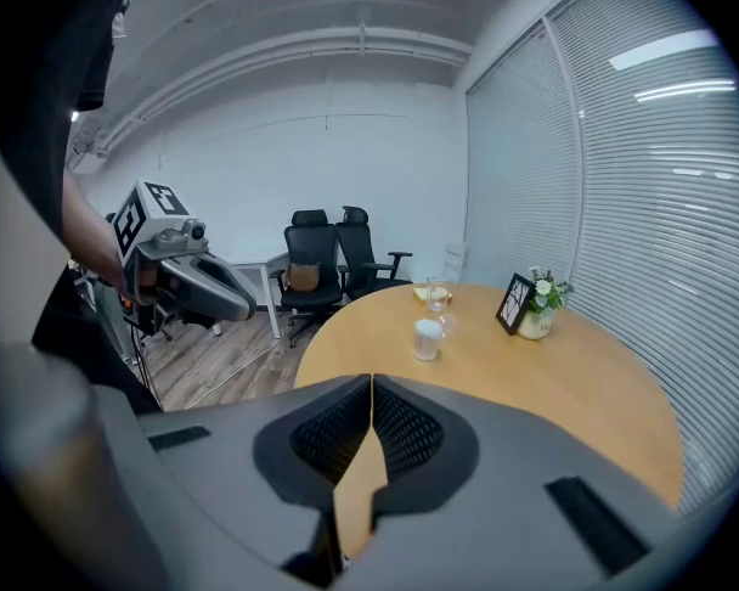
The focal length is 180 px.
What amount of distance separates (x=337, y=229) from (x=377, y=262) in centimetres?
61.5

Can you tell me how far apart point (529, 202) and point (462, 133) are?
1219 mm

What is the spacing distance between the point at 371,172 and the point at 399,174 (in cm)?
28.4

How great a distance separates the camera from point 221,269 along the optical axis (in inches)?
7.38

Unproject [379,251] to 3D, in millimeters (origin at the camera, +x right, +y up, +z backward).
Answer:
(109, 475, -1920)

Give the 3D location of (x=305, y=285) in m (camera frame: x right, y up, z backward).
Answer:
(-0.570, 0.090, -1.591)

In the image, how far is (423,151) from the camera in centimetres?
150.8

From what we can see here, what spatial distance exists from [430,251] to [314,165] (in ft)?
5.063

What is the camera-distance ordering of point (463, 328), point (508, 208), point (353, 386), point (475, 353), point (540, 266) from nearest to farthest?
point (353, 386) < point (475, 353) < point (463, 328) < point (540, 266) < point (508, 208)

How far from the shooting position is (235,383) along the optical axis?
112.4 centimetres

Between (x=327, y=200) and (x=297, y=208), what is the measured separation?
0.340 metres

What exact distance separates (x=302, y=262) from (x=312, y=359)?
156.9 centimetres

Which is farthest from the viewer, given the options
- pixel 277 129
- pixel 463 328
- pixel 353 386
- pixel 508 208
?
pixel 277 129

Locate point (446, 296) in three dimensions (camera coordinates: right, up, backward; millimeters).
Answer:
(279, -4, -631)

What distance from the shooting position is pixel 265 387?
44.82 inches

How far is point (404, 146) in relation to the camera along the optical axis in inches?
59.61

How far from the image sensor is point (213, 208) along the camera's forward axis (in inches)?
67.06

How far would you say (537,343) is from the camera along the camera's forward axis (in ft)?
1.272

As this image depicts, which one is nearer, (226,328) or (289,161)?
(289,161)

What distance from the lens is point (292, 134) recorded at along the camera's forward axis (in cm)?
148.3

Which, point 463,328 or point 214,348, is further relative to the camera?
point 214,348

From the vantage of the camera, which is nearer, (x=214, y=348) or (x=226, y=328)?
(x=214, y=348)

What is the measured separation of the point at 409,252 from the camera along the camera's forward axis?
1925 millimetres
